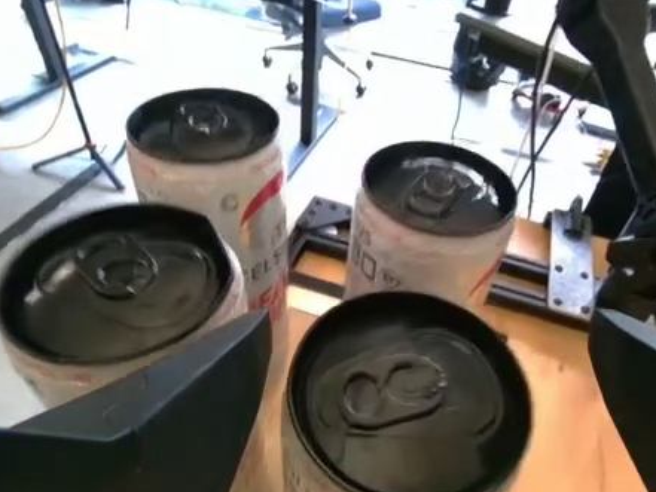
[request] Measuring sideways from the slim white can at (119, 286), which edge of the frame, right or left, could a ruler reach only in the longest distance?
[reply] right
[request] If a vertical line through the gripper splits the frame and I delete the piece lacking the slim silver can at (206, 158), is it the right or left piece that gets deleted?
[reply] right
